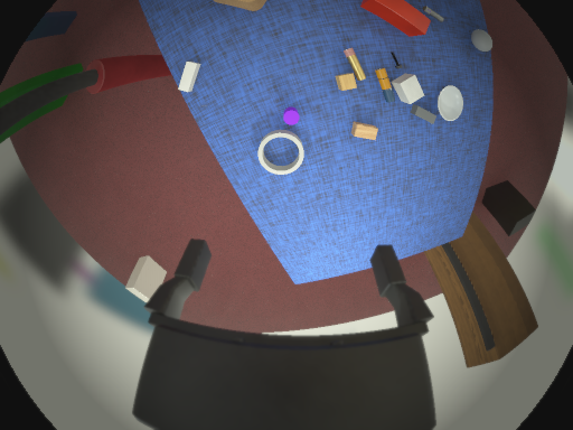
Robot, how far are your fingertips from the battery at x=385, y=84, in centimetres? Roughly 37.0 centimetres.
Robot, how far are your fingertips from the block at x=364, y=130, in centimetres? Roughly 34.1 centimetres.
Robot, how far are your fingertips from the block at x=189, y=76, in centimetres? Roughly 37.5 centimetres.
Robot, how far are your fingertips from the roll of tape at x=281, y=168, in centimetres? Roughly 33.7 centimetres.
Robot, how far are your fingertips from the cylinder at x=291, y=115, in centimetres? Roughly 29.2 centimetres.
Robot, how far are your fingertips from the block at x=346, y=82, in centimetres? Roughly 32.7 centimetres.
